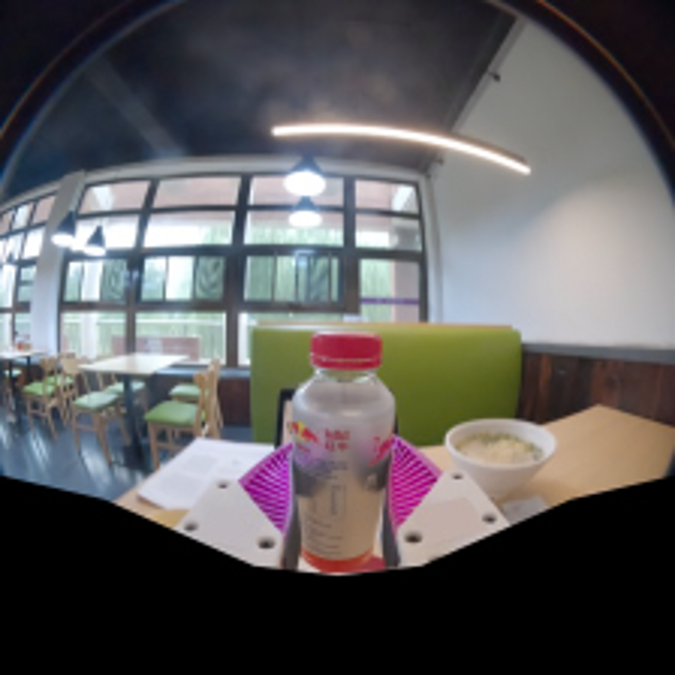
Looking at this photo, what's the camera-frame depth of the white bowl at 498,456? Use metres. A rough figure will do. 0.3m.
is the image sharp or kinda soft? Rather soft and low-res
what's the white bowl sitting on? A light wooden table
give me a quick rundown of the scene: It's a fisheye view of a dining area with large gridded windows, hanging lamps, and tables and chairs off to the left. In front, a clear bottle with a red cap stands between the gripper's magenta ribbed fingers. Behind it are a green bench back and a wooden table holding papers and a bowl of food.
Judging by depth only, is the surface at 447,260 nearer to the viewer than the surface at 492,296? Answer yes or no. No.
